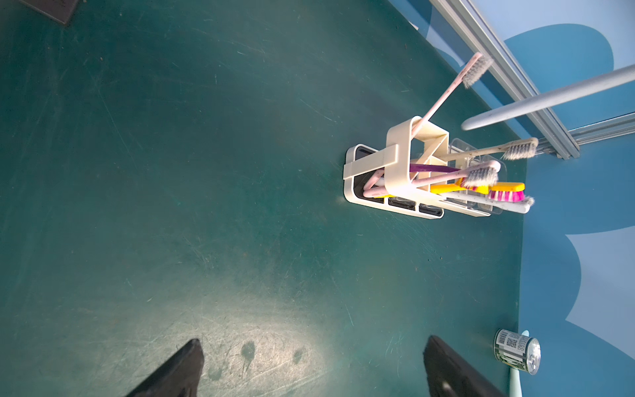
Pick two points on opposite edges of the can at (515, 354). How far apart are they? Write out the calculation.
Real size ≈ 7.2 cm
Edge pixels: (512, 367), (521, 335)
Size in pixels = √((521 - 512)² + (367 - 335)²) = 33 px
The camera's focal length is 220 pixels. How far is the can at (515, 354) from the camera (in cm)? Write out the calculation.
Depth = focal length · real size / size in pixels = 220 · 7.2 / 33 = 48.0 cm
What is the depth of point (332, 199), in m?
0.319
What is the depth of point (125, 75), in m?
0.208
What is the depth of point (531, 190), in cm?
64.7
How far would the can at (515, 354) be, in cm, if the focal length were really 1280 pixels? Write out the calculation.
Depth = focal length · real size / size in pixels = 1280 · 7.2 / 33 = 279.3 cm
